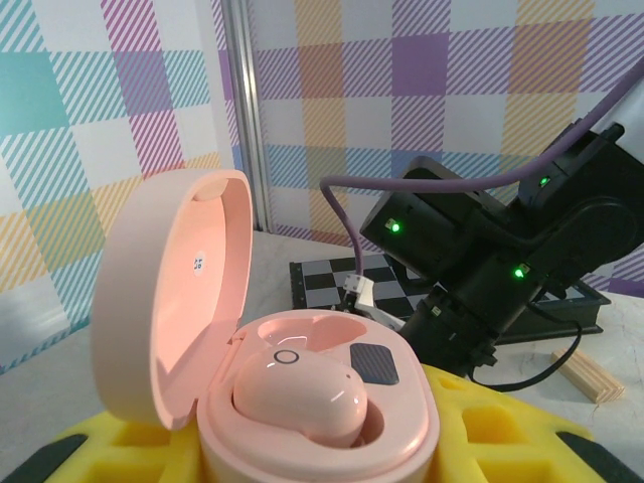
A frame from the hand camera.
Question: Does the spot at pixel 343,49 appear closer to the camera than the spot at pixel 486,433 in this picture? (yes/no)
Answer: no

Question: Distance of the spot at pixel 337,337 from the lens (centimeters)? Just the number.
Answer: 9.6

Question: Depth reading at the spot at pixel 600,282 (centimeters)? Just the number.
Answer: 59.5

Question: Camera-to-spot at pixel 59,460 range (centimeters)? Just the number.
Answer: 5.6

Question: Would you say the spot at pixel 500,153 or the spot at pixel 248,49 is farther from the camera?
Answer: spot at pixel 248,49

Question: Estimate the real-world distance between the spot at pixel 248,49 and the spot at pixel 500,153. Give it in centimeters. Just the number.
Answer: 48.7

